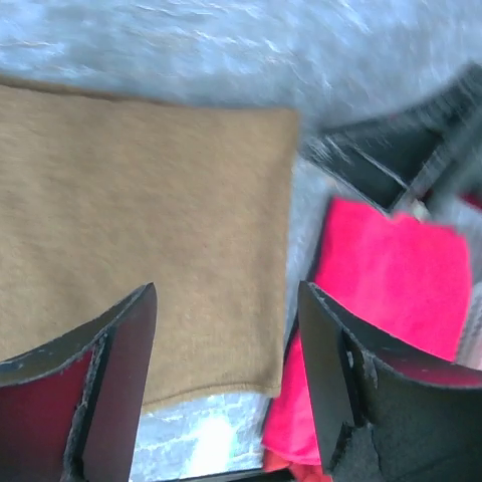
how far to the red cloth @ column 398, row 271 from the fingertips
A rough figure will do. 28 cm
